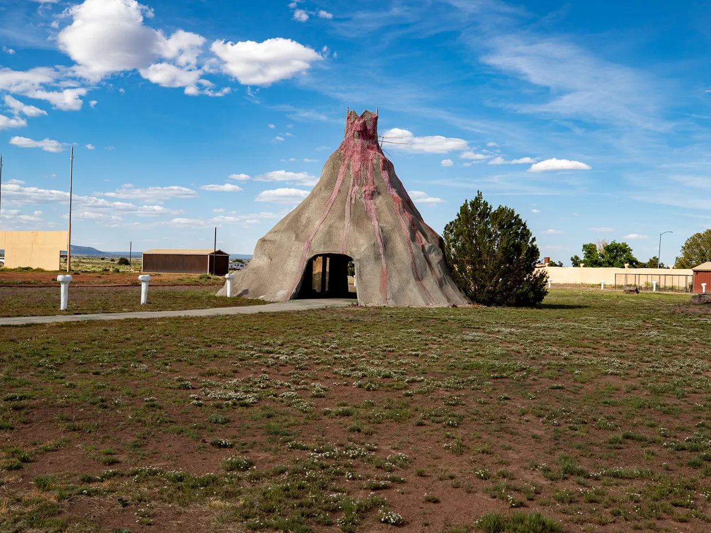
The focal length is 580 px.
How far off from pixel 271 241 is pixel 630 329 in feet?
56.3

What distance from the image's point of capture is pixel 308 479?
6.53 meters

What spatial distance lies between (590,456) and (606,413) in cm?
228

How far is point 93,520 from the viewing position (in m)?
5.43

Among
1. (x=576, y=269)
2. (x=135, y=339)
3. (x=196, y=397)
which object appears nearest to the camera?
(x=196, y=397)

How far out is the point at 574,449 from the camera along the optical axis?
25.5 ft

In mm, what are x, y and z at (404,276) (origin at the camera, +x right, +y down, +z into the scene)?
(2330, 483, 27035)

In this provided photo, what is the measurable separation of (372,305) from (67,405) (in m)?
17.8

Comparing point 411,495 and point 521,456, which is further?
point 521,456

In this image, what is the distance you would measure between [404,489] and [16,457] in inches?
179

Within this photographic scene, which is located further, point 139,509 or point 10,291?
point 10,291

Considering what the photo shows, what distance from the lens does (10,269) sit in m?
51.6

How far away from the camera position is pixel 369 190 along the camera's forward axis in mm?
29601

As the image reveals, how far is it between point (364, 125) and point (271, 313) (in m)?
13.8

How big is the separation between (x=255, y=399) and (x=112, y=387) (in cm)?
249

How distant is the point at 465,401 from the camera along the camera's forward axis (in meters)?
10.1

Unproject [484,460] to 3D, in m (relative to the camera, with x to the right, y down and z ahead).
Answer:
(1.66, 2.48, 7.34)

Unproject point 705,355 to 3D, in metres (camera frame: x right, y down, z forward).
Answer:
(9.42, 2.38, 15.22)

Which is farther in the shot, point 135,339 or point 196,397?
point 135,339

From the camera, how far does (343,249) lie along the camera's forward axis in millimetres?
27358

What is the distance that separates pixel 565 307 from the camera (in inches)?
1182

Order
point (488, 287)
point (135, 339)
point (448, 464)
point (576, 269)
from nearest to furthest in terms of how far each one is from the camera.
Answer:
point (448, 464), point (135, 339), point (488, 287), point (576, 269)

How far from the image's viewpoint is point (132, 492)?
19.8 feet
